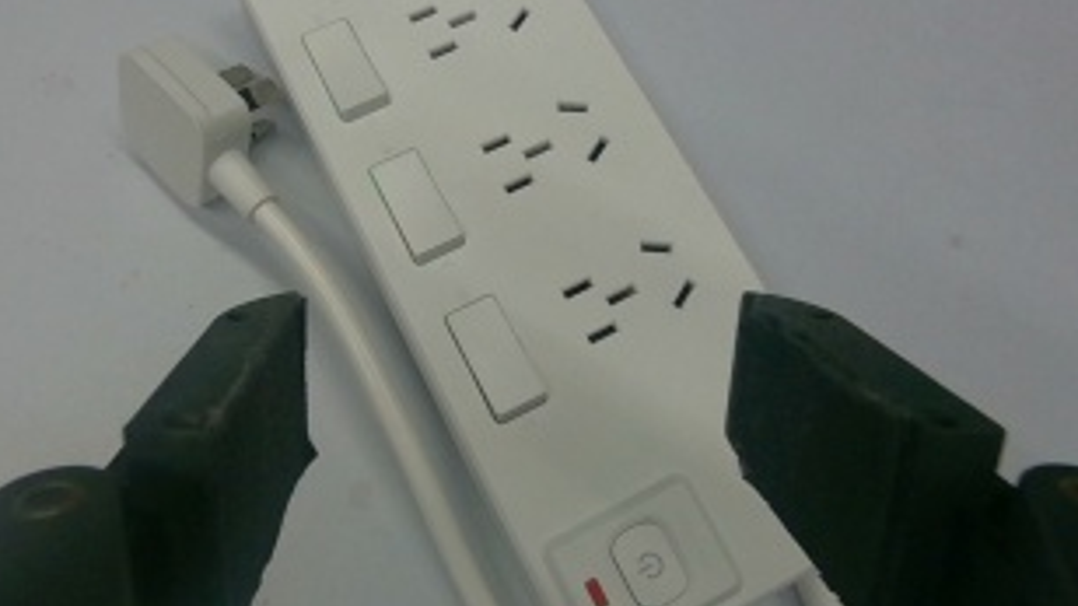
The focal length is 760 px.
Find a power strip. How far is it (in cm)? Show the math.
Pixel: (561, 271)
Endpoints: (405, 328), (696, 183)
Span in the image = √((696 - 405)² + (328 - 183)²) = 325 px
Physical span ≈ 8.5 cm
Distance from the camera = focal length · physical span / span in the image = 760 · 8.5 / 325 = 19.9 cm
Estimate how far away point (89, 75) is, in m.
0.23
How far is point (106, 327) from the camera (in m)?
0.21
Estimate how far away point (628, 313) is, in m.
0.19
